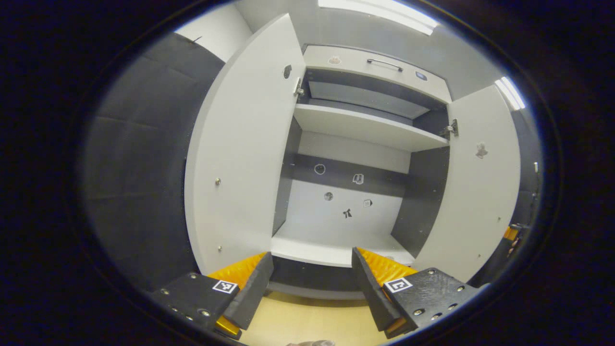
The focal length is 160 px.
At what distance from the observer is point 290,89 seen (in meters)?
0.321

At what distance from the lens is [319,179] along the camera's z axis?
0.638 meters

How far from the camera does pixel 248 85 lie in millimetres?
157

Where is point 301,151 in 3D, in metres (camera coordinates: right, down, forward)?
(-0.028, -0.110, 0.638)

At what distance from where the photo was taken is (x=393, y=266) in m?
0.092

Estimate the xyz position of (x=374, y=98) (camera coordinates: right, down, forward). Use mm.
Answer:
(260, -341, 492)

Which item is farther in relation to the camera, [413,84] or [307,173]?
[307,173]

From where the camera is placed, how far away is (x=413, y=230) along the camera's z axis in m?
0.441

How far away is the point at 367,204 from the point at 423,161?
32.0 cm

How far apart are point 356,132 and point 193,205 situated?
21.21 inches

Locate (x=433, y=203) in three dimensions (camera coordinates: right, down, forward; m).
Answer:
(0.412, 0.108, 0.373)

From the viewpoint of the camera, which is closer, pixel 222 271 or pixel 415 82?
pixel 222 271

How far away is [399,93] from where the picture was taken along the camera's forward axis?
0.401 meters

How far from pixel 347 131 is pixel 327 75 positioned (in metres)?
0.246

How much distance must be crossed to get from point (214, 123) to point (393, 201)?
72.2 centimetres

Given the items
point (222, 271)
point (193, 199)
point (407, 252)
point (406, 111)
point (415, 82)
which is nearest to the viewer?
point (222, 271)

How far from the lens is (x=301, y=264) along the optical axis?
57.8cm

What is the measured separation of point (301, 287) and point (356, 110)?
855mm

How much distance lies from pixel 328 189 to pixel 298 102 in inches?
15.95

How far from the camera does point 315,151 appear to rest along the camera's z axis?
0.635 meters

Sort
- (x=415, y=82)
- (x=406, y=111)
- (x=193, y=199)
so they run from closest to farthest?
(x=193, y=199)
(x=415, y=82)
(x=406, y=111)

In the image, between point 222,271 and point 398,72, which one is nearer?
point 222,271

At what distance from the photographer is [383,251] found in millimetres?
463
